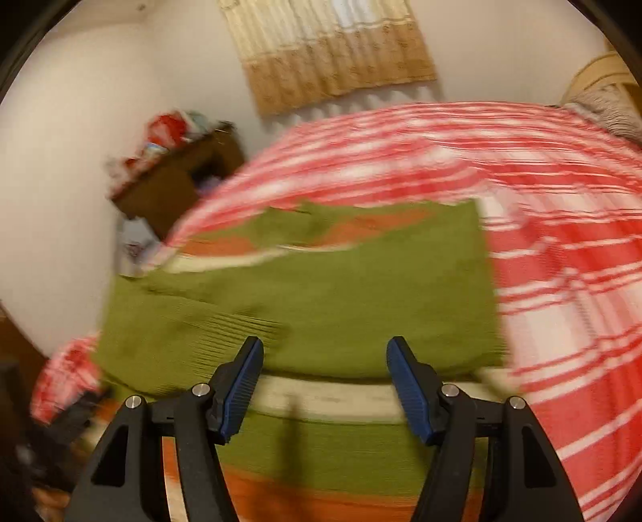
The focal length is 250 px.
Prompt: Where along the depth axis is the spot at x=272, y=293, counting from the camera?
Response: 19.5 centimetres.

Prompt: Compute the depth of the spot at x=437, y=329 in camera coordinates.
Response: 12.6 centimetres.

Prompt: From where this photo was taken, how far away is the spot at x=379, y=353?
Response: 12.8 centimetres.

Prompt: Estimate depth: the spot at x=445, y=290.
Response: 14.2 centimetres.

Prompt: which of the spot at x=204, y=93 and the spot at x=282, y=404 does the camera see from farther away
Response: The spot at x=204, y=93.

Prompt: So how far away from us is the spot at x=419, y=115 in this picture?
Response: 61.8 centimetres.

